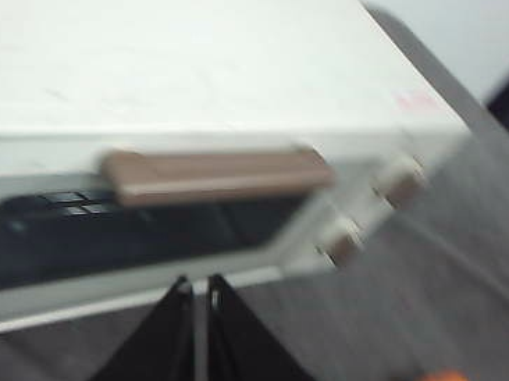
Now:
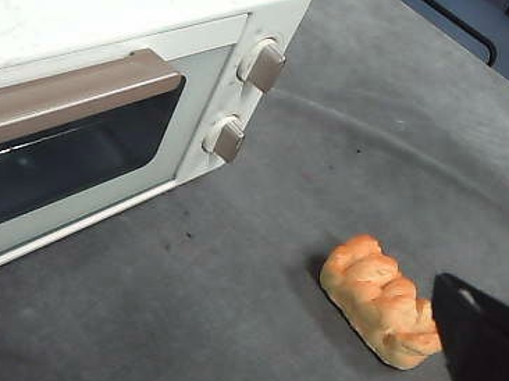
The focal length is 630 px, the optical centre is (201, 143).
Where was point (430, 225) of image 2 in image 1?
out of view
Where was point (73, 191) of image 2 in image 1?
[194, 257]
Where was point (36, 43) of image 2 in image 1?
[222, 121]
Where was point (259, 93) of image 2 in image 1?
[389, 208]
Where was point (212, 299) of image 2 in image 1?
out of view
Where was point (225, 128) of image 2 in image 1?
[345, 233]
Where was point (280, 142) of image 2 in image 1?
[382, 258]
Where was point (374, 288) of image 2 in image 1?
out of view
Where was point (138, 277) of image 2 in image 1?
hidden
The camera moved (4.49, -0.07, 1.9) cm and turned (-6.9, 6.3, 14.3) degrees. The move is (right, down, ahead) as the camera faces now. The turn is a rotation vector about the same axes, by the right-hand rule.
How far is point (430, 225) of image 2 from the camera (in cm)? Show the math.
Match in image 1: out of view, so can't triangulate
Estimated depth ≈ 62.5 cm
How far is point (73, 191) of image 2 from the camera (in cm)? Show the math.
Match in image 1: (194, 257)
Lens distortion: small
Without the rotation = (194, 257) rotated by (6.9, -6.3, -14.3) degrees = (144, 188)
Shift in x = 144 − 73 = 71 px
Pixels from centre = 144 − 201 = -57 px
Depth = (focal length × move right − pixels from centre × move ahead) ÷ shift = (630 × 4.49 − (-57) × 1.9) ÷ 71 = (2828.7 − (-108.3)) ÷ 71 = 2937 ÷ 71 = 41.4 cm
